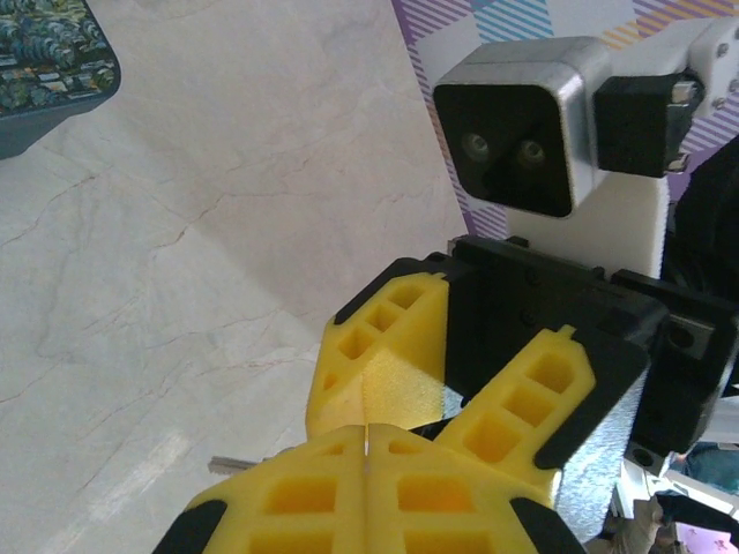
Give the range difference of the spot at pixel (165, 159) relative to the spot at pixel (446, 294).
A) 114 millimeters
B) 244 millimeters
C) 53 millimeters
D) 25 millimeters
Answer: A
Find the depth of the spot at pixel (361, 121).
A) 458 millimeters
B) 311 millimeters
C) 673 millimeters
D) 990 millimeters
Answer: A
Answer this for the image: the spot at pixel (365, 471) closer to the camera than the spot at pixel (268, 276)?
A) Yes
B) No
Answer: A
Tell me how far into the scene the spot at pixel (598, 208) sits, measured from the camera.
A) 72 millimeters
B) 467 millimeters
C) 251 millimeters
D) 134 millimeters
Answer: D
what is distance between the spot at pixel (598, 208) and the spot at pixel (165, 159)
A) 460 millimeters
B) 227 millimeters
Answer: B
Quick check: how far is the spot at pixel (365, 471) from the spot at pixel (361, 121)?
A) 858 millimeters
B) 431 millimeters
Answer: B
What depth does the camera see the spot at pixel (169, 262) at?
A) 251 millimeters
B) 176 millimeters
Answer: A
how far between the spot at pixel (446, 294) and the spot at pixel (169, 262)
A) 89 millimeters
B) 171 millimeters
Answer: B
